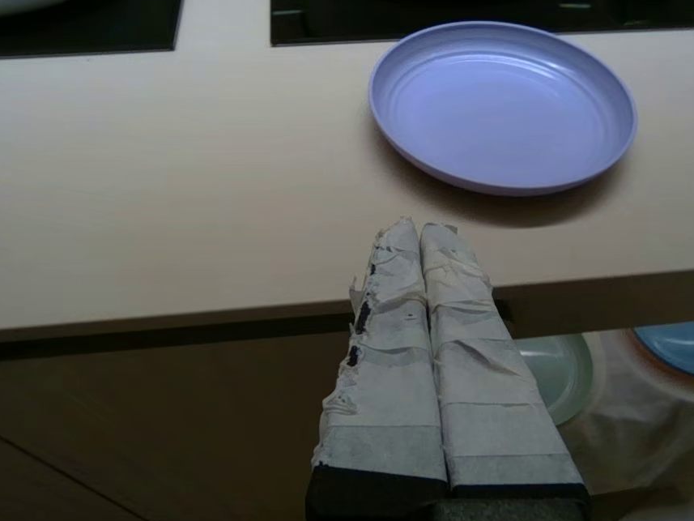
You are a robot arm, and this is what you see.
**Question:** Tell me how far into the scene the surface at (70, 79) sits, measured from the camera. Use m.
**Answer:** It's about 0.454 meters away.

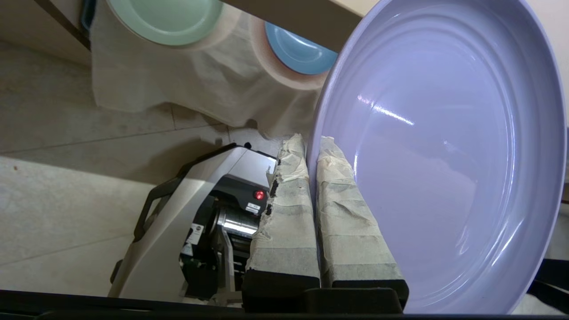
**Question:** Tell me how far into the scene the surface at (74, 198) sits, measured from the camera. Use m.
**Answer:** It's about 0.875 meters away.

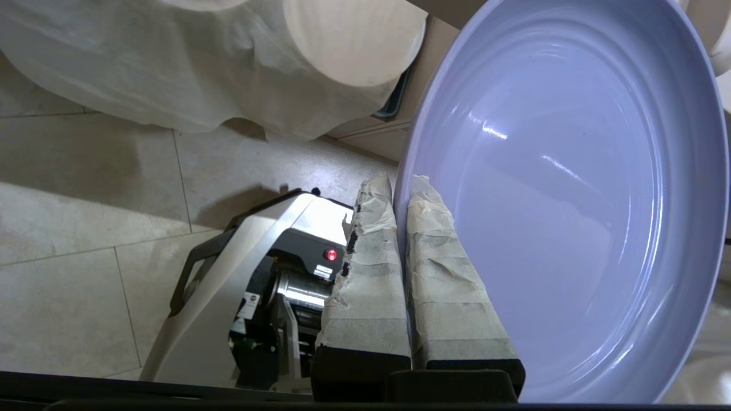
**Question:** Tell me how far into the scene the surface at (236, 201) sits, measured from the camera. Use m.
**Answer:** It's about 1.016 meters away.

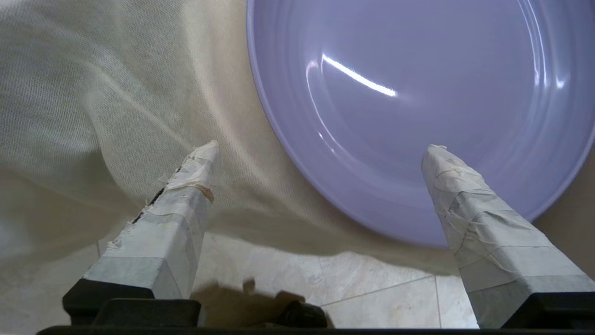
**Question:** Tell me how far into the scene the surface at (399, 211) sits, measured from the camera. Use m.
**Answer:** It's about 0.157 meters away.

